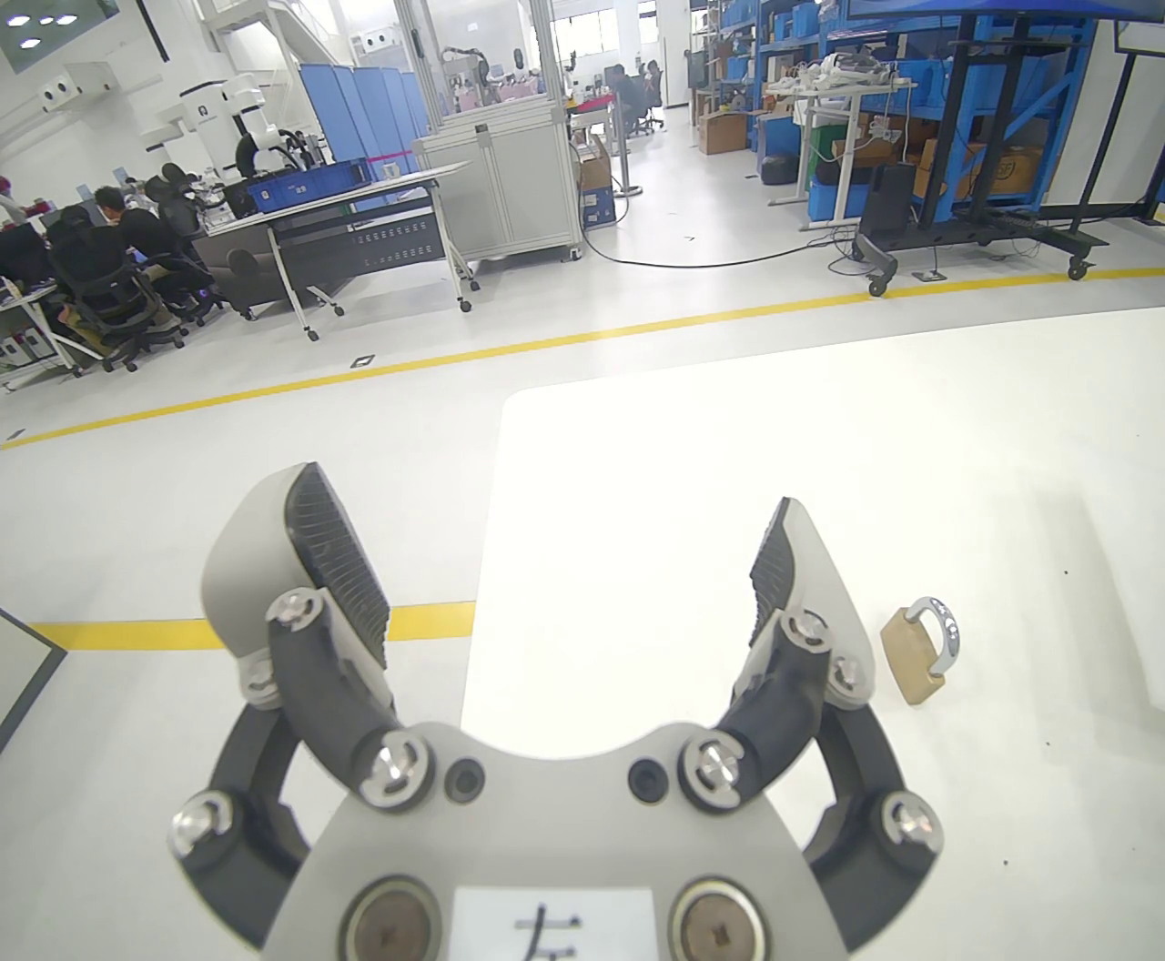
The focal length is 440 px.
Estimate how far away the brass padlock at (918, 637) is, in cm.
21.7
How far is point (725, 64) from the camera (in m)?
5.369
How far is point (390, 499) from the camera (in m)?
1.534
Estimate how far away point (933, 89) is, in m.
2.094
